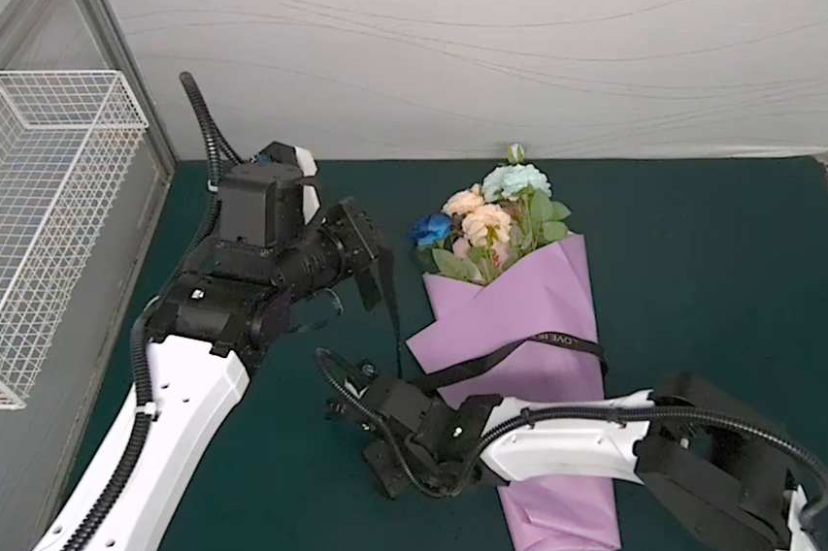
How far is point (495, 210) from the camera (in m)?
1.102
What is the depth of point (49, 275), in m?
0.644
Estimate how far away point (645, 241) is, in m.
1.128
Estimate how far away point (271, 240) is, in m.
0.566
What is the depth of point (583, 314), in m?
1.013
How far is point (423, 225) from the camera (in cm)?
108.4
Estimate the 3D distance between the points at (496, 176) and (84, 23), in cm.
63.8
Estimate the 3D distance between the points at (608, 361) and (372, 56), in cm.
57.8
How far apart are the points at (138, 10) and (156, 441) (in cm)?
79.8
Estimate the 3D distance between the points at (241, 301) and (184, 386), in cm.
7.1
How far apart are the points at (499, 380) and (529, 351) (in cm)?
5.6
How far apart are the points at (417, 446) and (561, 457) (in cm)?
17.3
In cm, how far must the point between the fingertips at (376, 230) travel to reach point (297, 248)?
15.9
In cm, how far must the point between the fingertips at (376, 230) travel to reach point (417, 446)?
23.1
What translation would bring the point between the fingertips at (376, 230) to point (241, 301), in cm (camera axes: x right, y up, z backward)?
-6.1, -5.0, 25.6
